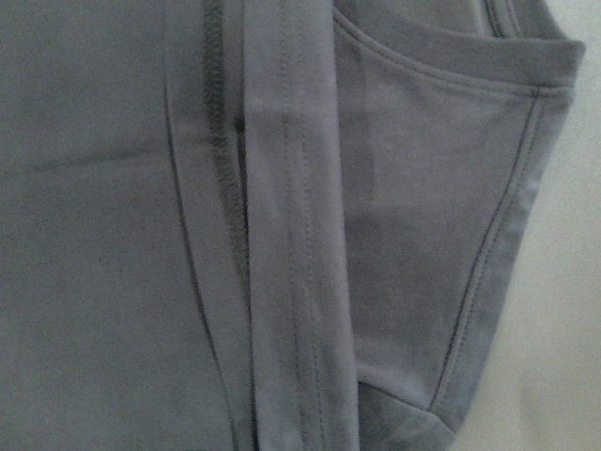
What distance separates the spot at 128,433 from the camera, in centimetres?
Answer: 15.8
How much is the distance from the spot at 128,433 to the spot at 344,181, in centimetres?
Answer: 12.2
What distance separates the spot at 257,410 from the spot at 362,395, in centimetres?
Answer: 3.8
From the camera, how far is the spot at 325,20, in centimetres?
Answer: 16.5
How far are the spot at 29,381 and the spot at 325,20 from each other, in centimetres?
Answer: 17.5
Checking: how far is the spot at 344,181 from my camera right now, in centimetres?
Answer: 16.5
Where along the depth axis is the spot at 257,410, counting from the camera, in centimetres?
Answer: 15.6
